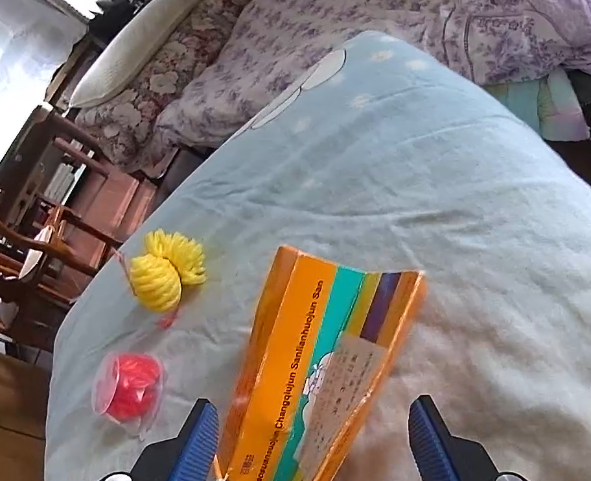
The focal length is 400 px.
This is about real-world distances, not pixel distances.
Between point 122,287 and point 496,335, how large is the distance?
0.958 feet

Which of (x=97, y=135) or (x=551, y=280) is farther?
(x=97, y=135)

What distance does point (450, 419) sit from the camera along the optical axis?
113 millimetres

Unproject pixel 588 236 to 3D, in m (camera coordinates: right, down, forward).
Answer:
(0.102, -0.006, 0.113)

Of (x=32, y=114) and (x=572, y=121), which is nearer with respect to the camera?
(x=572, y=121)

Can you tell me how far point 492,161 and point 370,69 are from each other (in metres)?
0.127

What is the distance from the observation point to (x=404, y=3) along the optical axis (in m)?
0.675

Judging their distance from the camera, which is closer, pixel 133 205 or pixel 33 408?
pixel 33 408

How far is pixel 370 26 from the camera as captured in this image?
0.644 metres

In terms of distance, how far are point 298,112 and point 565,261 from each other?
19.7 centimetres

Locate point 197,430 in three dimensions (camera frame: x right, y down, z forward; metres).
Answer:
(-0.026, 0.049, 0.094)

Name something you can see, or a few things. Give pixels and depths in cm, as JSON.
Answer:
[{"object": "quilt", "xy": [539, 292], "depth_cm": 11.3}, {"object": "torn orange medicine box", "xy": [313, 369], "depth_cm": 13.6}, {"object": "cup", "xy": [128, 389], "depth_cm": 21.0}]

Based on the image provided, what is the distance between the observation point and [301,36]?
0.909 m

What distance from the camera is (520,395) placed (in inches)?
3.97

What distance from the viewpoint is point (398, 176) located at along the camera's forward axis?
0.179 metres

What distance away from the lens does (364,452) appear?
0.413 feet

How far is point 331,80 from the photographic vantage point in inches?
10.34

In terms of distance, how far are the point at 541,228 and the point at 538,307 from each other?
31 mm
